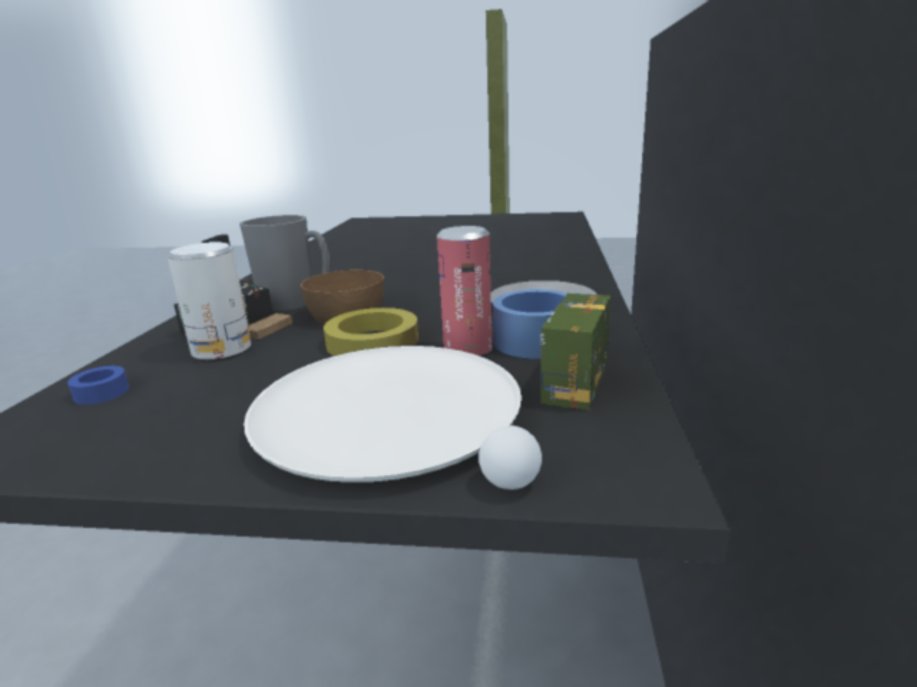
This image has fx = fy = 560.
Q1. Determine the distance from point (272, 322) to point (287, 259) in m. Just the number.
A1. 0.106

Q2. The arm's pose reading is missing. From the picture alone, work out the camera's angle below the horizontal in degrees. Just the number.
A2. 22

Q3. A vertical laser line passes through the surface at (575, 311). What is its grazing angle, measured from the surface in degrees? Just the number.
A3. 90

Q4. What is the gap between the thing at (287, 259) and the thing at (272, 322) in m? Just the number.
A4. 0.048

